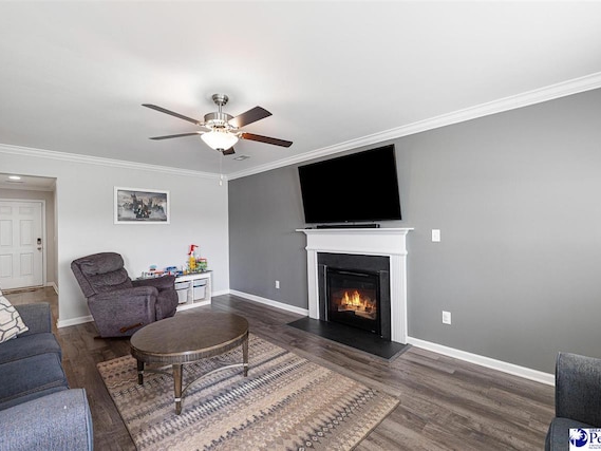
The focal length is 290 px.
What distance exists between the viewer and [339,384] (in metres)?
2.35

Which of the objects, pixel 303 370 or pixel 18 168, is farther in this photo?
pixel 18 168

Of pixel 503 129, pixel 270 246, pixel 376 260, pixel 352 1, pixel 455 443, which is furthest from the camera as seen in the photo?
pixel 270 246

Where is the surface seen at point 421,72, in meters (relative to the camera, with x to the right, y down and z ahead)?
(0.86, -1.09, 2.06)

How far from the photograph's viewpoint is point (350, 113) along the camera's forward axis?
2755 mm

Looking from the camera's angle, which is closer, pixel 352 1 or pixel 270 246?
pixel 352 1

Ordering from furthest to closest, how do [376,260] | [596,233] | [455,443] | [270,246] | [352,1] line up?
[270,246] > [376,260] > [596,233] > [455,443] > [352,1]

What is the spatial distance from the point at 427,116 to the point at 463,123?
335 millimetres

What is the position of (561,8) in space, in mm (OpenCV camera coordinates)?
(1330, -1104, 1478)

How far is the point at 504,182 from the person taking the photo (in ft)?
8.42

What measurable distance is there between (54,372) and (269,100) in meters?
2.38

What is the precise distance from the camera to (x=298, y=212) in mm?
4383

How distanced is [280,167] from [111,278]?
286cm

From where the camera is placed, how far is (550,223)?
2.36 metres

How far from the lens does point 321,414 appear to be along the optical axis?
6.53 ft

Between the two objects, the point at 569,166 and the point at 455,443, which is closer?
the point at 455,443

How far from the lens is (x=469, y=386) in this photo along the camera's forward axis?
2343 mm

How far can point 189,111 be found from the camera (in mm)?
2610

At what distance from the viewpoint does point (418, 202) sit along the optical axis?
3.10 metres

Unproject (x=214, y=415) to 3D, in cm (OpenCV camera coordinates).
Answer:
(-60, 132, 200)

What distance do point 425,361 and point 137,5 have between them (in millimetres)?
3393

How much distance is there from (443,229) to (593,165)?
1.17m

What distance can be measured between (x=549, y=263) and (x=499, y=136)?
45.5 inches
